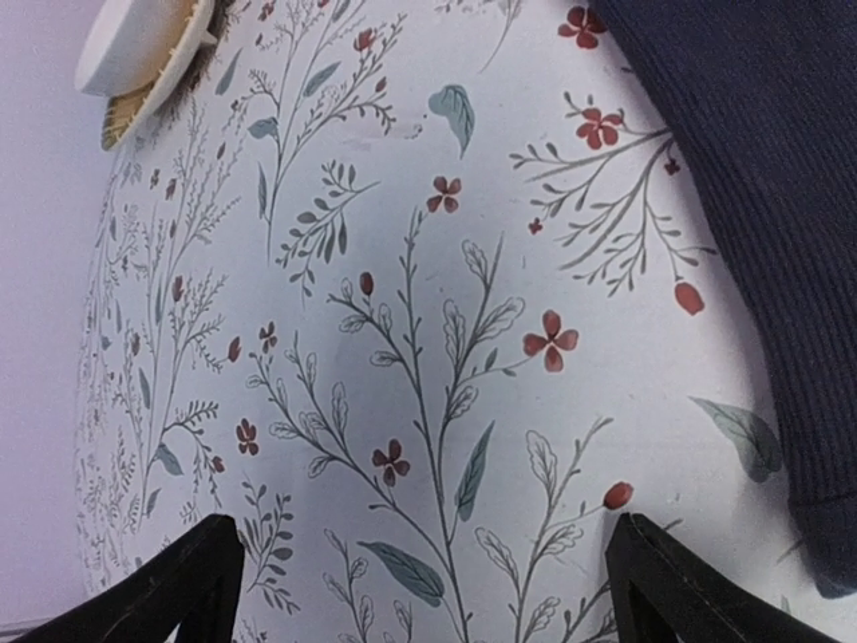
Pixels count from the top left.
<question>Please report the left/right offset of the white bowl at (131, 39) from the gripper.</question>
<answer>0.189 metres to the left</answer>
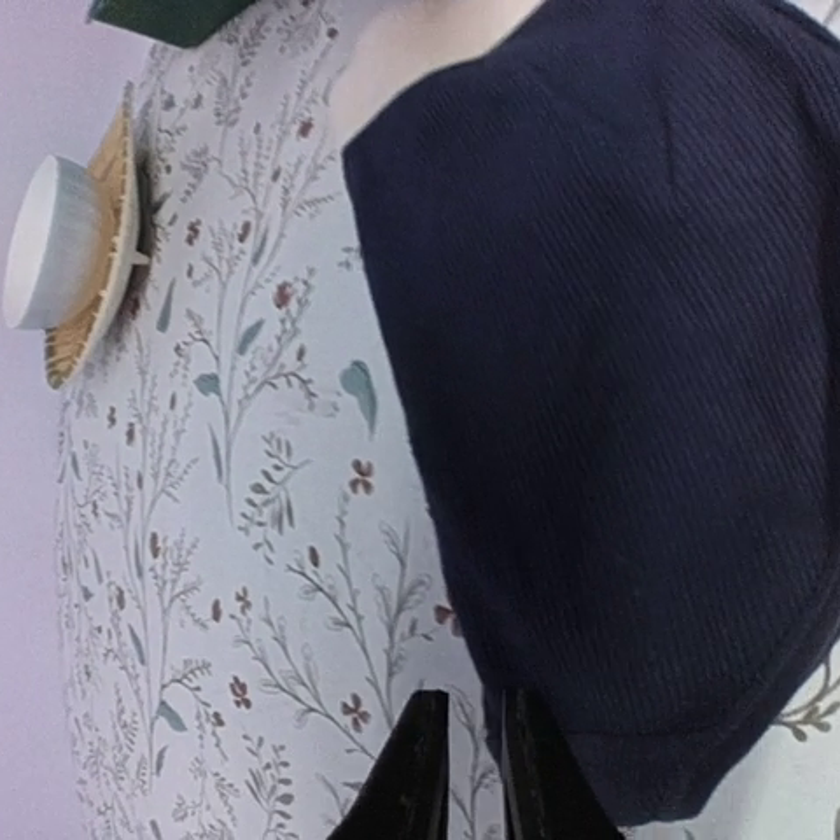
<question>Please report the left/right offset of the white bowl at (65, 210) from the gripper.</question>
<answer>0.243 metres to the left</answer>
